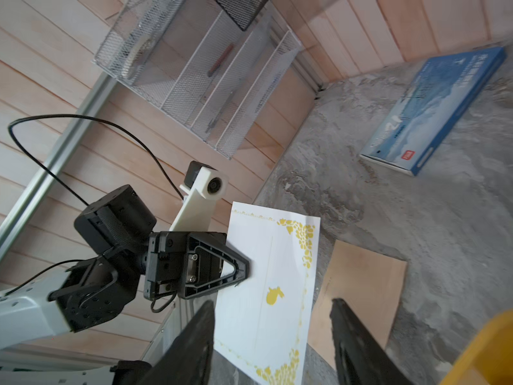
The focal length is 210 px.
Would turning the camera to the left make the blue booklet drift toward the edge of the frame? yes
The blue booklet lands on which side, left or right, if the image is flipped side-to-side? left
